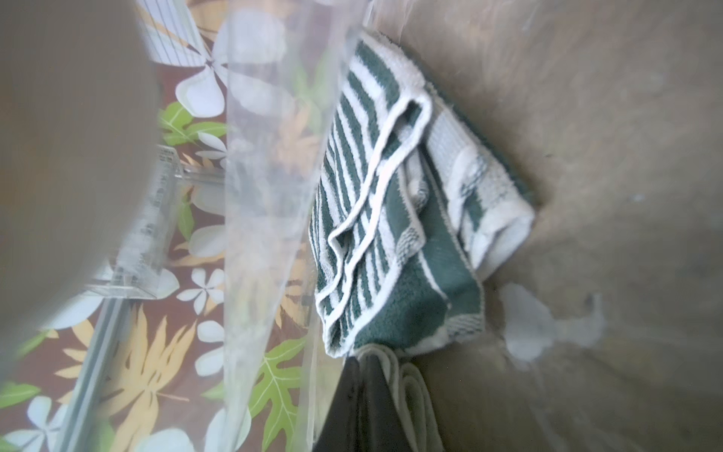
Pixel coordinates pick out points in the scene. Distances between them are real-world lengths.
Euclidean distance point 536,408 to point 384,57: 13.8 centimetres.
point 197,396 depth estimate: 51.6 centimetres.
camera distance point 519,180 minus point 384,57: -5.2 centimetres.
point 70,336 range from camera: 48.4 centimetres.
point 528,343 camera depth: 7.1 centimetres.
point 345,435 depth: 6.3 centimetres.
